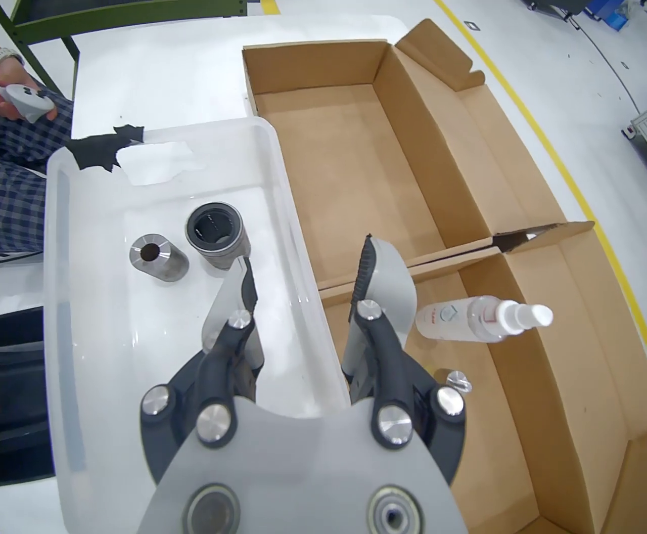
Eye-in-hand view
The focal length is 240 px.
* **closer to viewer point (97, 123) vs point (564, 218):** Point (97, 123).
* **range to point (218, 393):** 6.4 cm.
* **farther of point (469, 474) and point (410, 139):** Point (410, 139).
* **point (72, 284) depth from viewpoint:** 25.7 cm.
* **point (476, 384) camera depth:** 27.6 cm.
* **direct distance point (72, 284)–point (410, 139):** 46.1 cm.
* **point (97, 123) distance from point (469, 474):** 64.5 cm.
